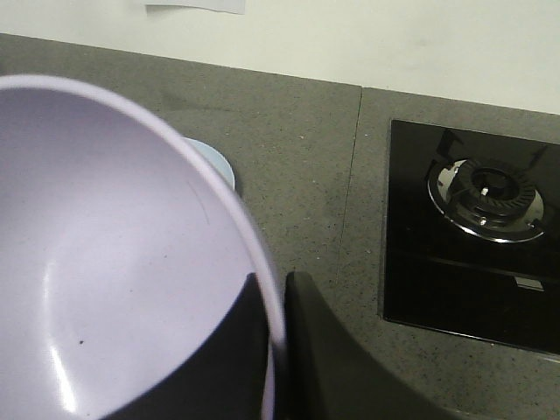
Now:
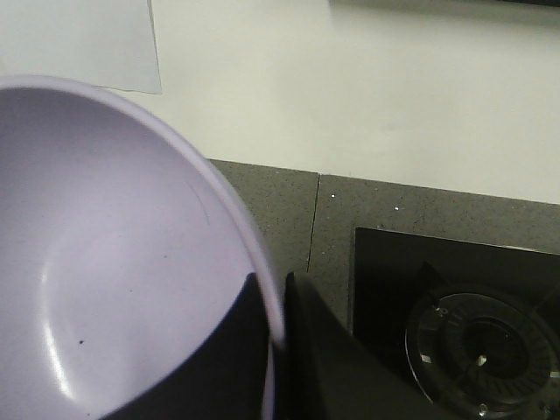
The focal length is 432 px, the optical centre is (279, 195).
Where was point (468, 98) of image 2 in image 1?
[485, 16]
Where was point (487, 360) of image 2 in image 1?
[489, 190]
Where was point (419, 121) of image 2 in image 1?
[446, 36]
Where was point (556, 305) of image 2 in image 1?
[544, 171]
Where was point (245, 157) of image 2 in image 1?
[303, 71]
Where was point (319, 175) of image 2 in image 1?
[362, 87]
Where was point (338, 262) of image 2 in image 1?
[377, 140]
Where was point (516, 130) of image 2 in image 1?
[521, 45]
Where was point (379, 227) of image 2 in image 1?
[410, 120]
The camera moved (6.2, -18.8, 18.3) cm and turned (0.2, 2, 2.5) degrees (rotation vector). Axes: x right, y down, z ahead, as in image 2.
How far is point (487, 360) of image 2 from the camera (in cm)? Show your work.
Same point in image 1: (489, 190)
Lens distortion: small
Corrected for the turn = (489, 190) rotated by (-0.2, -2, -2.5) degrees = (470, 183)
Shift in y = 183 − 360 = -177 px
Pixels from centre = 183 − 195 = -12 px
Depth = (focal length × move down − pixels from centre × move ahead) ÷ shift = (432 × (-18.8) − (-12) × 18.3) ÷ (-177) = (-8121.6 − (-219.6)) ÷ (-177) = -7902 ÷ (-177) = 44.6 cm
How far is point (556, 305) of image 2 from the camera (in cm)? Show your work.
Same point in image 1: (544, 171)
Lens distortion: small
Corrected for the turn = (544, 171) rotated by (-0.2, -2, -2.5) degrees = (522, 162)
Shift in y = 162 − 305 = -143 px
Pixels from centre = 162 − 195 = -33 px
Depth = (focal length × move down − pixels from centre × move ahead) ÷ shift = (432 × (-18.8) − (-33) × 18.3) ÷ (-143) = (-8121.6 − (-603.9)) ÷ (-143) = -7517.7 ÷ (-143) = 52.6 cm
